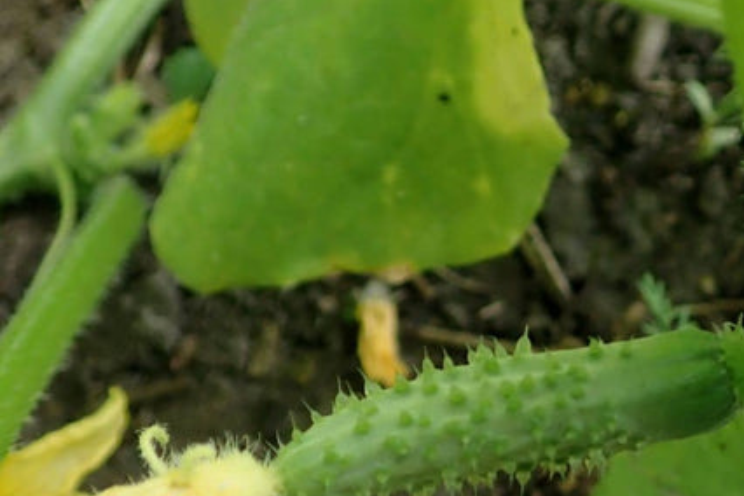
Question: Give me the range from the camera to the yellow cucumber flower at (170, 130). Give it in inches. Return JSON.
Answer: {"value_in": 11.2}

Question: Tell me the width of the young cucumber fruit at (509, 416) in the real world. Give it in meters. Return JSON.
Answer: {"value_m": 0.013}

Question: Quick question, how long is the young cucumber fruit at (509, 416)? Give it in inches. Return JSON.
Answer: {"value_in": 1.9}

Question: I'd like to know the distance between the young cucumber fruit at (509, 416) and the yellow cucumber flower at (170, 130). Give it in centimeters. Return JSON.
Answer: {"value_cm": 10.0}

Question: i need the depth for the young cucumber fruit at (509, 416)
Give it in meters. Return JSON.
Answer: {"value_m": 0.206}

